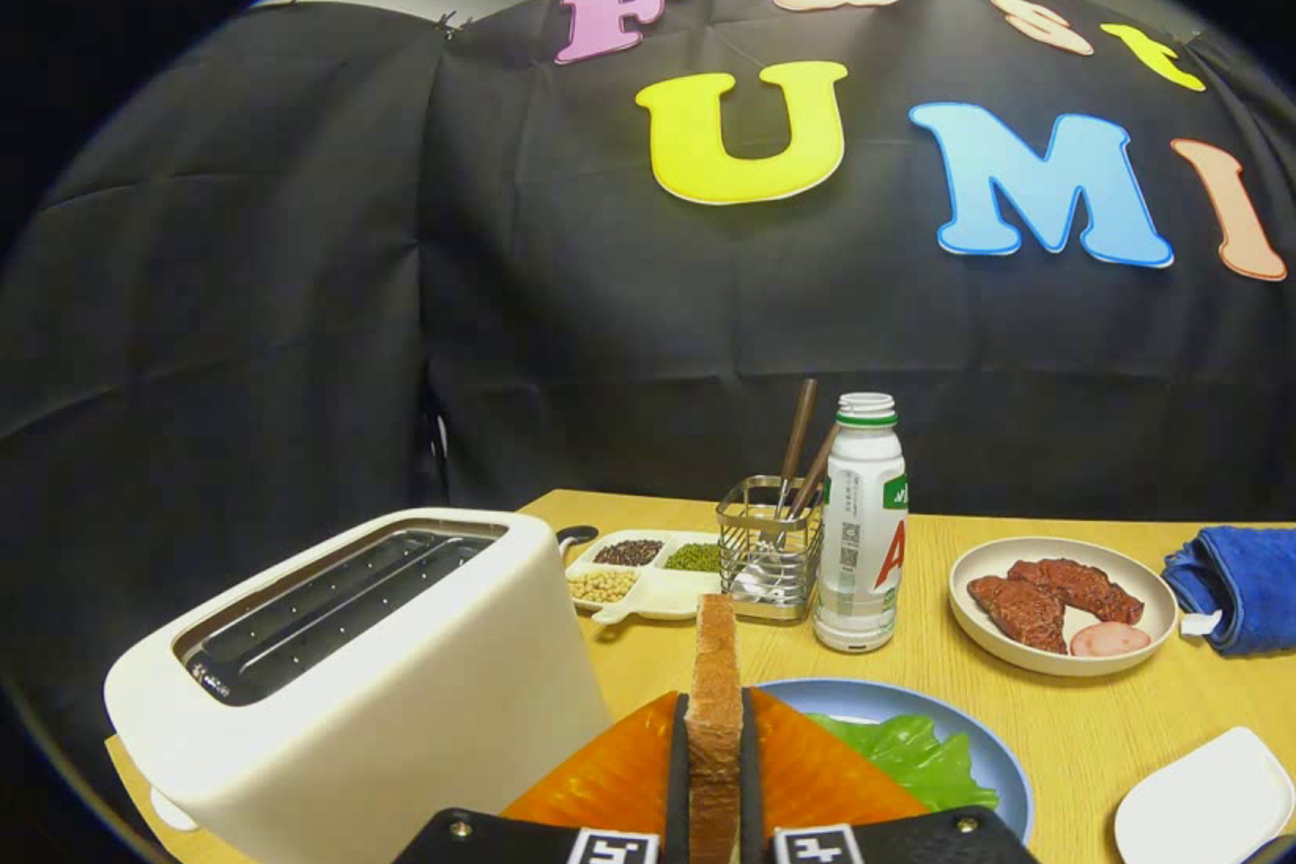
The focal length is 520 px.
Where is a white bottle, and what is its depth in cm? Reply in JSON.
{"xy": [862, 561], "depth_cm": 33.1}
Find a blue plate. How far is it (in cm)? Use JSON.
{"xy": [868, 702], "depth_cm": 27.2}
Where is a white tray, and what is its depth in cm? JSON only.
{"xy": [665, 592], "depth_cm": 43.1}
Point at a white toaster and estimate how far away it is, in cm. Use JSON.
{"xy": [364, 694], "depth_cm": 10.2}
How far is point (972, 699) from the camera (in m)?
0.278
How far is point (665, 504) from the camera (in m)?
0.729
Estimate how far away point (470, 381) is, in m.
0.781
